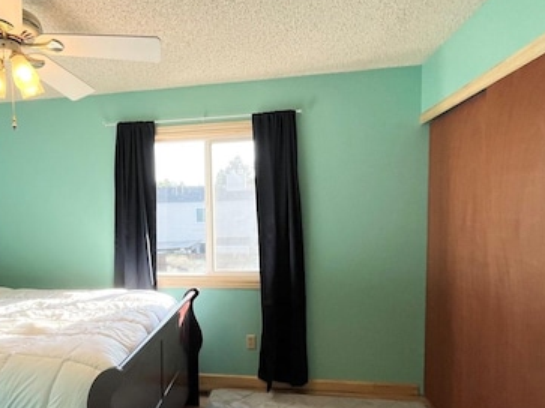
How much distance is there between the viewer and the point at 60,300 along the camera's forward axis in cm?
216

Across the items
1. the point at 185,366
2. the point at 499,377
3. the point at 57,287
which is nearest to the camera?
the point at 499,377

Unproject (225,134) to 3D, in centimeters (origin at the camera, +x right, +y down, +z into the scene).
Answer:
(-42, -55, 306)

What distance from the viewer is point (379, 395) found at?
9.64 ft

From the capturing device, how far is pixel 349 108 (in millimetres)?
3082

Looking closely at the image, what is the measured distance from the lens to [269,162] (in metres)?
2.95

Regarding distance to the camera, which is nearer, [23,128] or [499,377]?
[499,377]

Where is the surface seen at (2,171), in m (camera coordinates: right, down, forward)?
(-2.43, -0.30, 2.94)

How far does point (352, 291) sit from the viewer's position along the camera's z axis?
118 inches

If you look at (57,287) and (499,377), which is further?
(57,287)

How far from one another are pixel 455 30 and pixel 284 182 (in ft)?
4.30

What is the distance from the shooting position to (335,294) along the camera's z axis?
2999mm

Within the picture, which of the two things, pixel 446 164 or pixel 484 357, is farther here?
pixel 446 164

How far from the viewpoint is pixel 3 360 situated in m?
1.16

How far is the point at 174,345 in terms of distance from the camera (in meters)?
2.18

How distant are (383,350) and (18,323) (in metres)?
2.58

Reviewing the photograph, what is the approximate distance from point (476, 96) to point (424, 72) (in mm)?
695

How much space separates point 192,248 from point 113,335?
1.55 m

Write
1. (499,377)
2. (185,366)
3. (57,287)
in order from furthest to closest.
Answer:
(57,287) > (185,366) > (499,377)

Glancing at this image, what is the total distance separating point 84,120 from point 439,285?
3021 millimetres

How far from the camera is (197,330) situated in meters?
2.66

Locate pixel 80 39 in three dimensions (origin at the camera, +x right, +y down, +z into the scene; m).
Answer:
(-0.84, -0.71, 1.55)

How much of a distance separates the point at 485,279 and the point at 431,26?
4.77 ft
